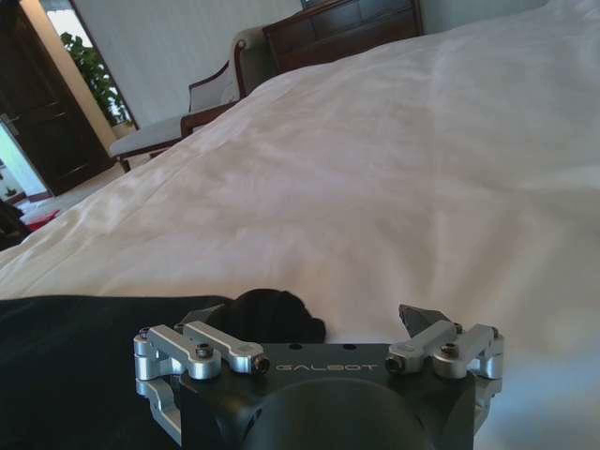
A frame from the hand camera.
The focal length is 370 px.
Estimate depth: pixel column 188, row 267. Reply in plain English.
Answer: The z-distance from the camera to pixel column 188, row 267 is 331 millimeters.
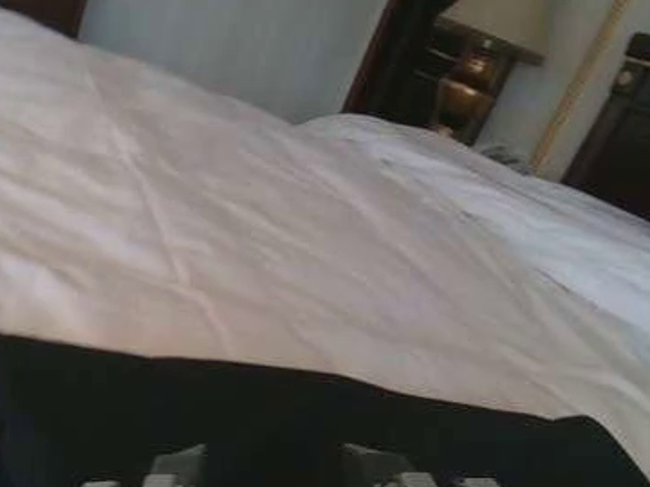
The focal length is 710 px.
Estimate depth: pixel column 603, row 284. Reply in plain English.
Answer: The z-distance from the camera to pixel column 603, row 284 is 1200 millimeters.
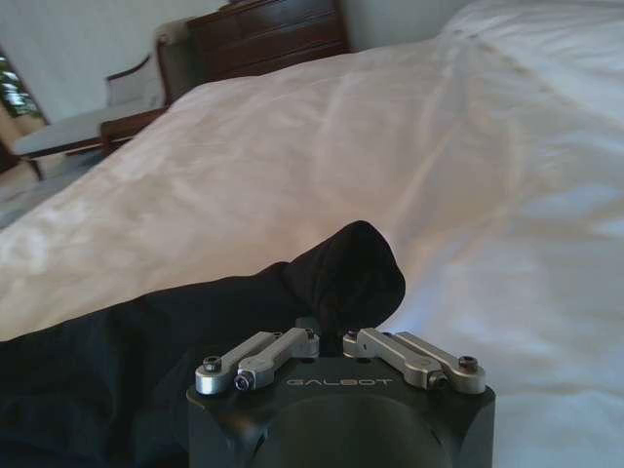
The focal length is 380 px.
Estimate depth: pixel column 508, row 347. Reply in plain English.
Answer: The z-distance from the camera to pixel column 508, row 347 is 268 millimeters.
